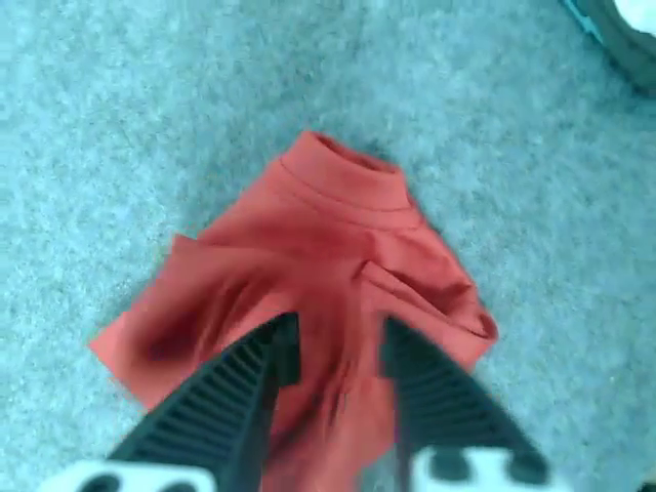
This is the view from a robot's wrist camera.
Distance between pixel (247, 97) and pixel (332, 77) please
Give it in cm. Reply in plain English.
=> About 4.4 centimetres.
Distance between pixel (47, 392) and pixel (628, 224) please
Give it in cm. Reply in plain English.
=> About 30.6 centimetres.
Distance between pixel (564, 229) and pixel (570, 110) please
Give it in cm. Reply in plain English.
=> About 5.7 centimetres.
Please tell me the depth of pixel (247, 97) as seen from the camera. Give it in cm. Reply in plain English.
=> It's 23.4 centimetres away.
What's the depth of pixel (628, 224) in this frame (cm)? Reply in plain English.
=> 22.2 centimetres from the camera.
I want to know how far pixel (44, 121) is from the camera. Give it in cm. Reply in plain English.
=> 24.4 centimetres or so.
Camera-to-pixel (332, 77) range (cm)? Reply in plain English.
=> Pixel (332, 77) sits about 23.0 centimetres away.
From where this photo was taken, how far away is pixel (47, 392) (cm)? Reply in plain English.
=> Around 24.6 centimetres.
